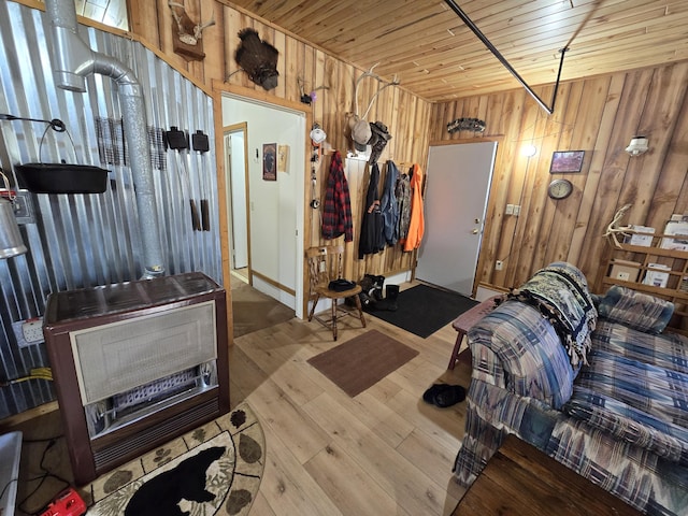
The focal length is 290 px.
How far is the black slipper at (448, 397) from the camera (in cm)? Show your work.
Opposite edges: (433, 396), (465, 395)
True size parallel to the image plane ~ 22.5 cm
Size in the image = sqrt((465 - 433)**2 + (396 - 395)**2) = 32 px
Depth = focal length * true size / size in the image = 290 * 22.5 / 32 = 203.9 cm
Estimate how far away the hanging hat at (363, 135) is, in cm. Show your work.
Opposite edges: (361, 119), (361, 151)
True size parallel to the image plane ~ 33.0 cm
Size in the image = 151 - 119 = 32 px
Depth = focal length * true size / size in the image = 290 * 33.0 / 32 = 299.1 cm
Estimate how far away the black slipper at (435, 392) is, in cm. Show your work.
Opposite edges: (422, 395), (445, 395)
True size parallel to the image plane ~ 16.3 cm
Size in the image = 445 - 422 = 23 px
Depth = focal length * true size / size in the image = 290 * 16.3 / 23 = 205.5 cm
